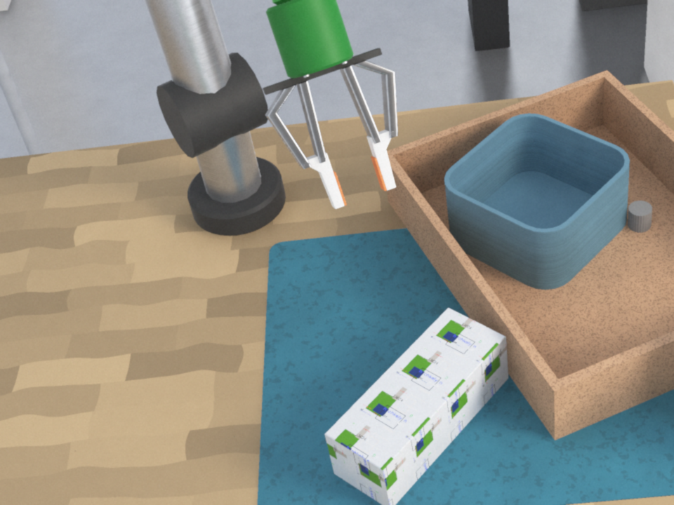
The photo places the bin located at column 539, row 193 at a depth of one hundred thirty-three centimetres.
The depth of the cap located at column 639, row 216 is one hundred twenty-five centimetres.
The depth of the box located at column 418, row 407 is one hundred six centimetres.
The surface at column 138, row 118 appears at a camera distance of two hundred seventy-one centimetres.
